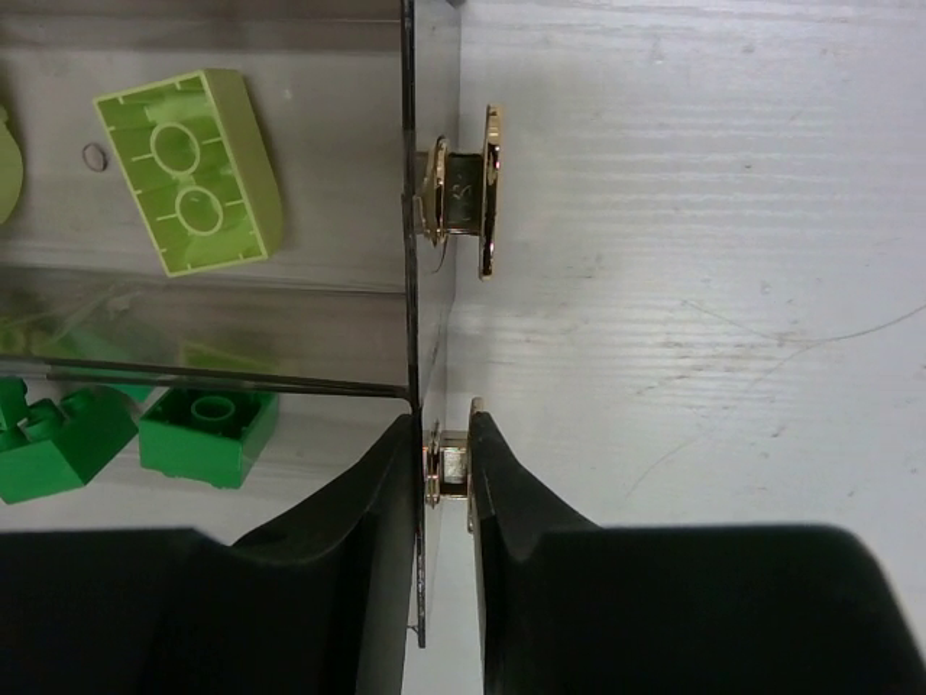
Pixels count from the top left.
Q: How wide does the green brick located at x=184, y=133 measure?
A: roughly 3.7 centimeters
